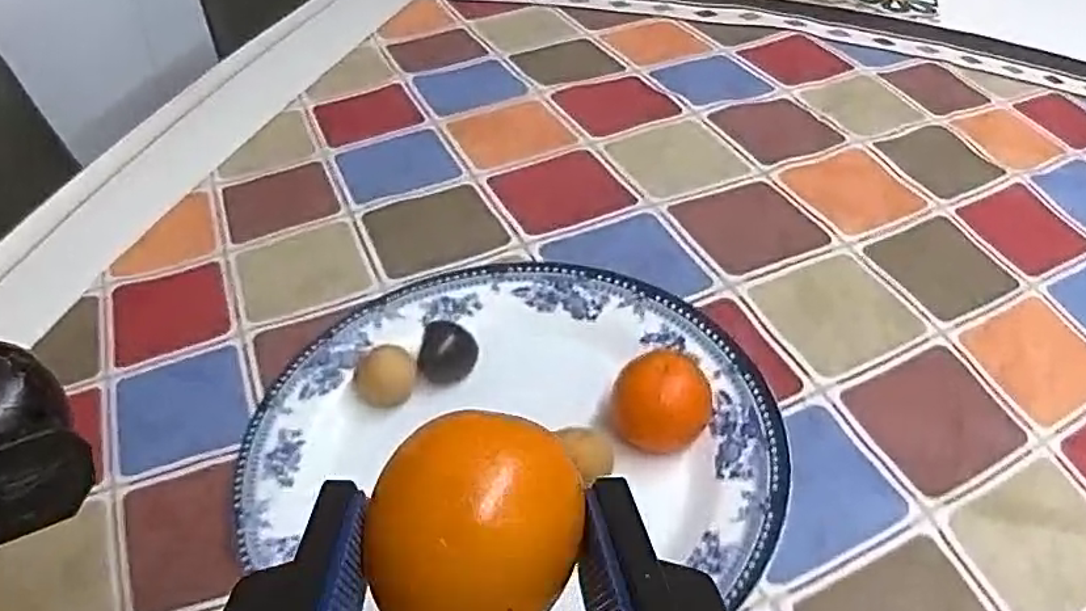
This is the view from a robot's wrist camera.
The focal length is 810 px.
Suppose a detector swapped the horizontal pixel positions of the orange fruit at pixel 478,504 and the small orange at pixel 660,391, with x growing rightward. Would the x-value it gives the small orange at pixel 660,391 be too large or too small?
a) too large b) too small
b
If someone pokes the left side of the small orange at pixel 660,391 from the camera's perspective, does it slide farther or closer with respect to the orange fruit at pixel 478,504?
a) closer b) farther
b
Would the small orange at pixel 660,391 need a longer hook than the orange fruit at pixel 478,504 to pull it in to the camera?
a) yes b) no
a
